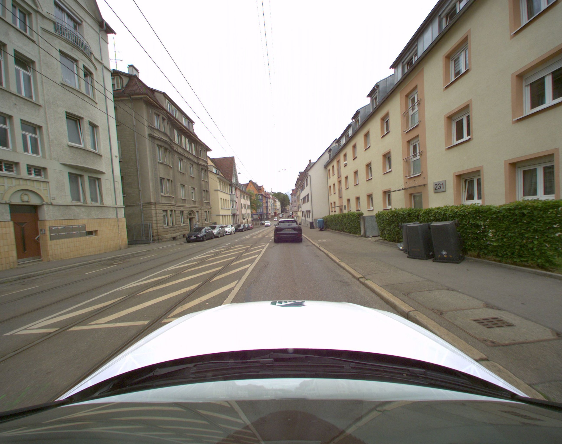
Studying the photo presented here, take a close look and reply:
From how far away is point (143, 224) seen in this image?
1940 centimetres

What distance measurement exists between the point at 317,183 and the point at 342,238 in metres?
22.7

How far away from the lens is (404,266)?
542 centimetres

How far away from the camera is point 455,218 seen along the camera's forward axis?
564 centimetres

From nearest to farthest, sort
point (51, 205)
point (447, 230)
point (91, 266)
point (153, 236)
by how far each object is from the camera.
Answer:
1. point (447, 230)
2. point (91, 266)
3. point (51, 205)
4. point (153, 236)

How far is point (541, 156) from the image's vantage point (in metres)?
6.17

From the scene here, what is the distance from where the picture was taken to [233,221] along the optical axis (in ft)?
162

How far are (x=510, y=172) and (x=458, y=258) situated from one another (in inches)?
171

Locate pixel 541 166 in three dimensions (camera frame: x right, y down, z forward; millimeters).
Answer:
(7663, -1593, 6280)

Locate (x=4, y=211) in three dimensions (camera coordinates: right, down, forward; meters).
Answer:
(-11.88, -0.38, 8.91)

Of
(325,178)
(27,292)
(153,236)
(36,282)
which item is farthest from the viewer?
(325,178)

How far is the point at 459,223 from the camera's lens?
5603 mm

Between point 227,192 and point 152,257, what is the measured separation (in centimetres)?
3620

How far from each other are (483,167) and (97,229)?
65.8ft

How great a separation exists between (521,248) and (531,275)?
1.97ft

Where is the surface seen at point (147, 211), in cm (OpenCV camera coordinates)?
(-1278, -87, 1959)

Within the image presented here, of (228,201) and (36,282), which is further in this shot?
(228,201)

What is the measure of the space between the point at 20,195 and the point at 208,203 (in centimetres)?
2392

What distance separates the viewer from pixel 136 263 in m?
9.61

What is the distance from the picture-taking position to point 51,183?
1084 centimetres

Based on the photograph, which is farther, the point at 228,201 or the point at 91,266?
the point at 228,201

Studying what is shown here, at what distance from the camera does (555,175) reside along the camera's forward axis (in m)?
5.74

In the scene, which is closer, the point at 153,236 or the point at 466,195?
the point at 466,195
